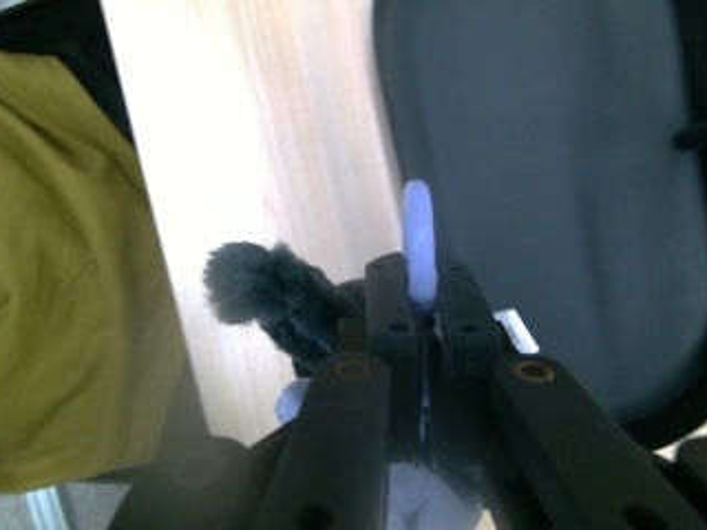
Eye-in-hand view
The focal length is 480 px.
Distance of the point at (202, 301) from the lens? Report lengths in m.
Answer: Maybe 0.297m.
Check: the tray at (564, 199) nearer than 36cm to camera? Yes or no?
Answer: Yes
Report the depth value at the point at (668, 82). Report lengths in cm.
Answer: Estimated at 23.2cm.
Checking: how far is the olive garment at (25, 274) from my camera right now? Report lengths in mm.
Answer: Approximately 328mm.
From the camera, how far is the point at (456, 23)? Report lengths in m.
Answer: Close to 0.247m.
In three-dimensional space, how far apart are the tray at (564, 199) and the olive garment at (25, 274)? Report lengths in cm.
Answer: Somewhere around 34.3cm.
